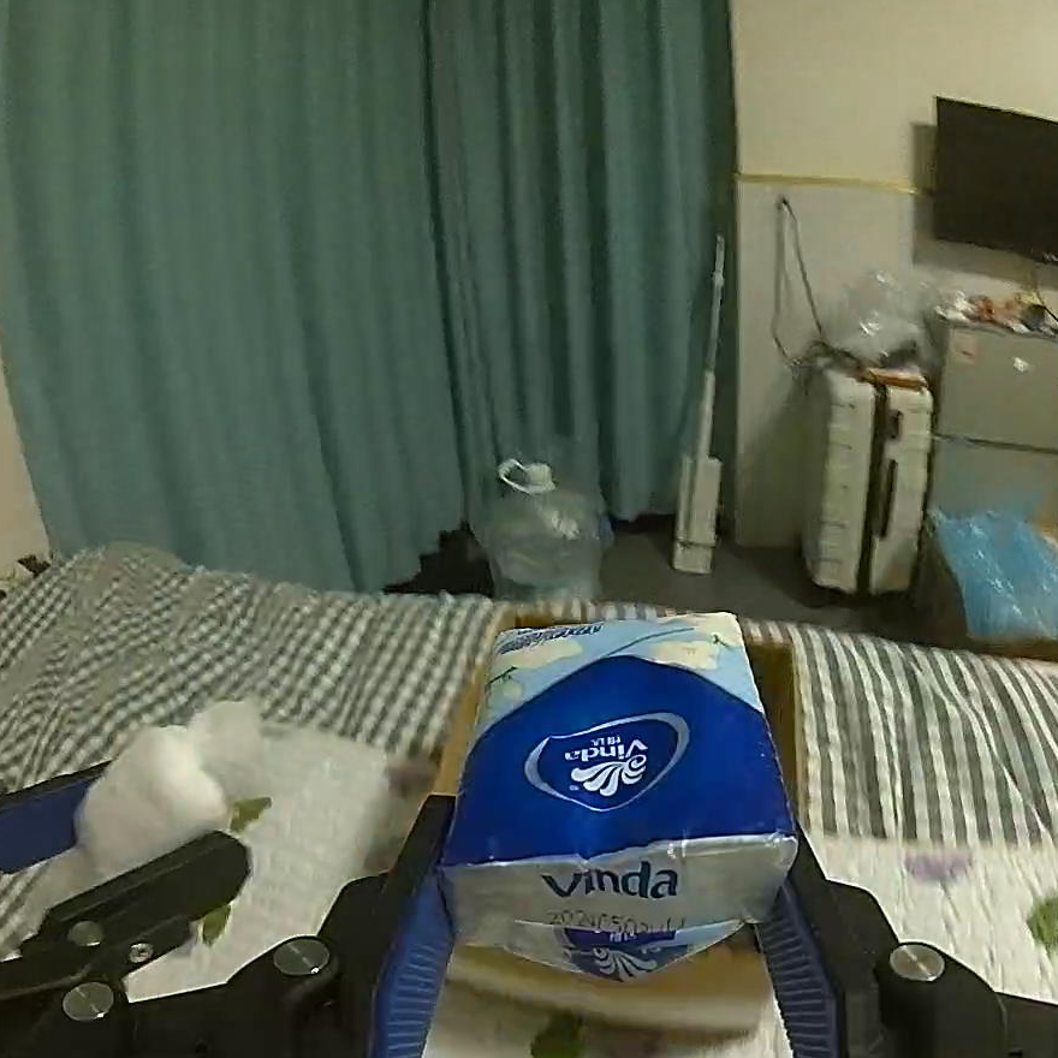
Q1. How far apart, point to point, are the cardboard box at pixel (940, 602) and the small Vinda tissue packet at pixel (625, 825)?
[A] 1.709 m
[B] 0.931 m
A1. A

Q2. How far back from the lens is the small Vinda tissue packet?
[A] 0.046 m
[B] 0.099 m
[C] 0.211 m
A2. B

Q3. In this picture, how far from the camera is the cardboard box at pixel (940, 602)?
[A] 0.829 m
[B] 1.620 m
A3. B

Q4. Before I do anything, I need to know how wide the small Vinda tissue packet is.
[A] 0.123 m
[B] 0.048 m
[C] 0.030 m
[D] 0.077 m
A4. B

